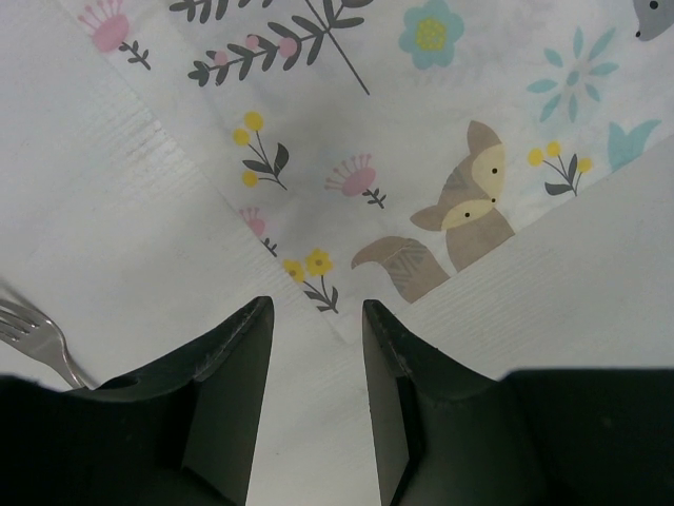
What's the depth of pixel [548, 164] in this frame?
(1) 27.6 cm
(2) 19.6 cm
2
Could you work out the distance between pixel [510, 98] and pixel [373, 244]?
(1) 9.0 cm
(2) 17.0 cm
1
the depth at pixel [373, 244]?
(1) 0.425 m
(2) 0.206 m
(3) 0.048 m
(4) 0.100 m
2
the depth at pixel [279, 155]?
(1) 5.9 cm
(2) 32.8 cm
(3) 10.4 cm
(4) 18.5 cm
4
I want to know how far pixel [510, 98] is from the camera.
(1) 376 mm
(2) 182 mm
2
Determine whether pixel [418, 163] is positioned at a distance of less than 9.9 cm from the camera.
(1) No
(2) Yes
1
